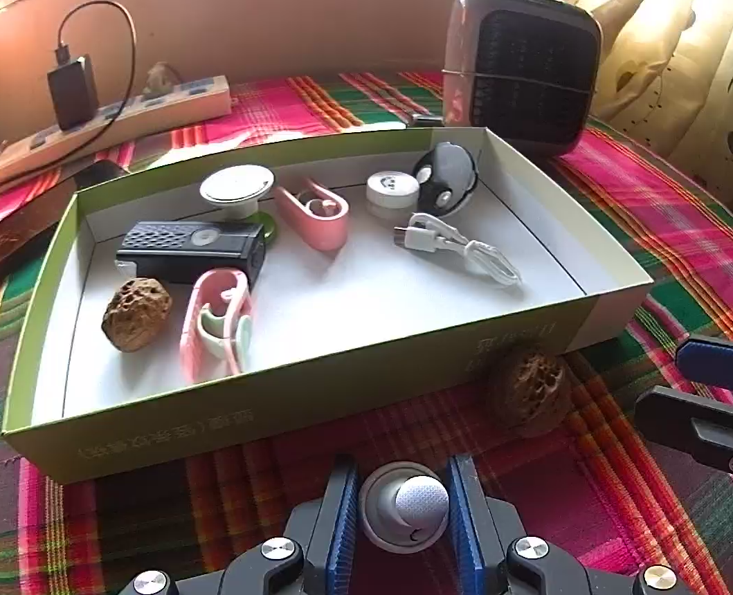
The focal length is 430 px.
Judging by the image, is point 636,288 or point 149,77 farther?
point 149,77

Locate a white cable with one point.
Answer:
(456, 243)

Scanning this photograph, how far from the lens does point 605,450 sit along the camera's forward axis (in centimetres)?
13.0

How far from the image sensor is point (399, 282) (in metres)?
0.187

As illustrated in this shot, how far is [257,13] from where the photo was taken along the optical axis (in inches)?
16.67

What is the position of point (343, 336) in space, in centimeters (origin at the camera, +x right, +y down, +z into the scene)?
(-0.9, 1.5, 16.3)

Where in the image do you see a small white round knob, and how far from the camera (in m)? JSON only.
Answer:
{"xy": [404, 507], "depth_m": 0.087}

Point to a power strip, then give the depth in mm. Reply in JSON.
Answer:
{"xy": [124, 116], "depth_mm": 317}

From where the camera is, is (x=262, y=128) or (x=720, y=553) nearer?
(x=720, y=553)

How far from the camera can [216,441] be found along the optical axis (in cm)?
12.1

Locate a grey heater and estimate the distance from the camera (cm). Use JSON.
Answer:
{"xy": [521, 72], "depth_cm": 25.8}

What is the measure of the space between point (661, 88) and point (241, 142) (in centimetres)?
69.5

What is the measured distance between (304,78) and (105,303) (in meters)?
0.387

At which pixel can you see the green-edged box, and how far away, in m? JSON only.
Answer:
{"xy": [264, 421], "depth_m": 0.121}

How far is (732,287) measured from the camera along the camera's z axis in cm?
21.4

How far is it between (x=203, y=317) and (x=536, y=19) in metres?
0.277

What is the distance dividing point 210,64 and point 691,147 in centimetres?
85.5

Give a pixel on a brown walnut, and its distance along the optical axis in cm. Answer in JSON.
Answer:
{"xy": [528, 384], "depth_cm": 12.0}

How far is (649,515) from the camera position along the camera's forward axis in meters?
0.110

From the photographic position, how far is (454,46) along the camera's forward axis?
25.8cm

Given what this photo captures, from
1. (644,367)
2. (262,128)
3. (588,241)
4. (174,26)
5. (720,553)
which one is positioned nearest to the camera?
(720,553)

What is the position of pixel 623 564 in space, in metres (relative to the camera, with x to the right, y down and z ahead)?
(0.082, 0.083, 0.098)

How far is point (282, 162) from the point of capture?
0.713ft
